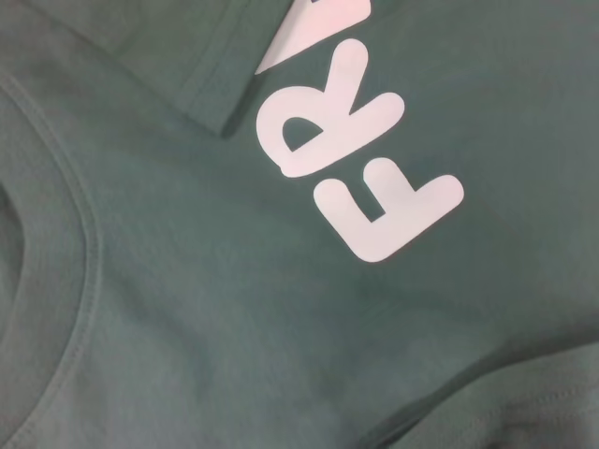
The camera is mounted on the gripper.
Tell me how far into the scene the ribbed neckline at (65, 262) sits, measured from the camera. Give it in centimeters. Answer in JSON.
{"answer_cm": 20.1}
Find the distance between the ribbed neckline at (65, 262) and the point at (94, 31). Give it in centimeters. Answer in JSON.
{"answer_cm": 8.4}
Can you tell how far the sleeve hem at (225, 70) is from the camera, in centimeters? Answer in JSON.
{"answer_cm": 20.7}
